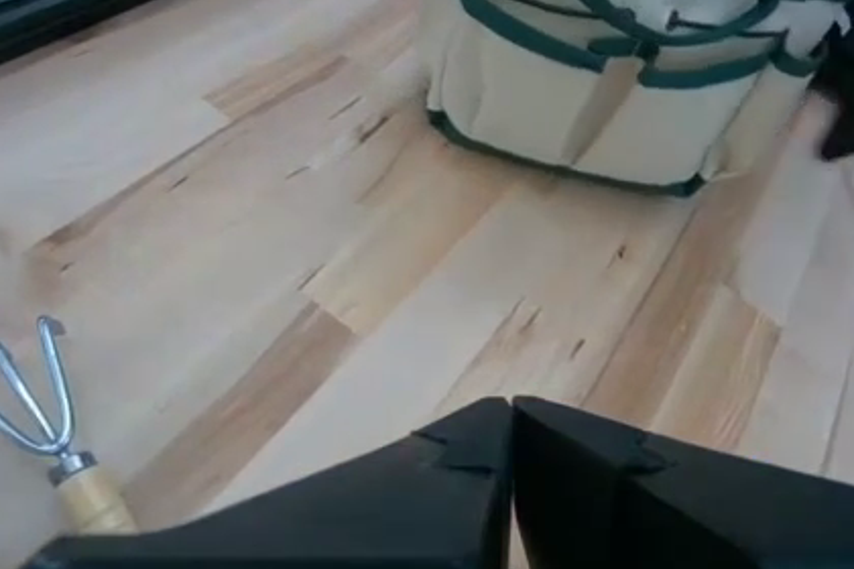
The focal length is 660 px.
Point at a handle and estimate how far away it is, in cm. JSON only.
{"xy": [92, 500], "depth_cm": 21.1}
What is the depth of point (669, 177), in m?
0.380
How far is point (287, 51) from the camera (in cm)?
38.3
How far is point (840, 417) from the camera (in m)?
0.359
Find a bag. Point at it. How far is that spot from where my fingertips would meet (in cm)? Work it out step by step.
Where the fingertips would meet: pixel (512, 430), depth ≈ 11.0 cm
Bag: pixel (621, 55), depth ≈ 30.1 cm
Ahead = object depth − fingertip depth = 30.1 − 11.0 = 19.1 cm
Right of the fingertips ≈ 6.8 cm
Down from the fingertips ≈ -13.8 cm
Straight-line distance = √(ahead² + right² + down²) = √(19.1² + 6.8² + (-13.8)²) = 24.5 cm
